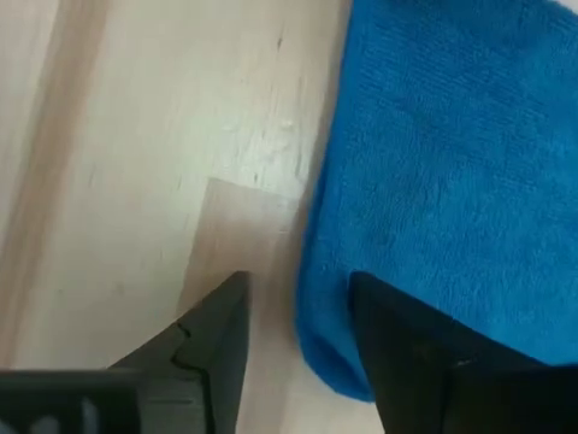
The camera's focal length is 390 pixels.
Operator: Tell me how far into the scene the spot at pixel column 249, row 154 sits, measured from the camera. I need it in cm. Tell me briefly.
Robot: Estimated at 10.4 centimetres.
Operator: What's the spatial distance between the spot at pixel column 249, row 154 and the spot at pixel column 279, row 245 in cm? Tell me briefly.
Robot: Roughly 2.6 centimetres.
Operator: Need depth of the spot at pixel column 279, row 245 from the camera. I need it in cm. Answer in a sentence.
Robot: It's roughly 11.0 centimetres from the lens.
Operator: Tell me how far into the scene the spot at pixel column 577, row 195 sits, measured from the camera. I need it in cm. Tell me briefly.
Robot: Roughly 14.2 centimetres.
Operator: Determine the additional camera distance of the spot at pixel column 417, row 91 over the spot at pixel column 426, row 398. I need it in cm. Tell me briefly.
Robot: 5.1 centimetres more distance.
Operator: Tell me the distance from the viewpoint to the spot at pixel column 553, row 45. I need it in cm. Answer in a sentence.
Robot: It's about 13.2 centimetres away.
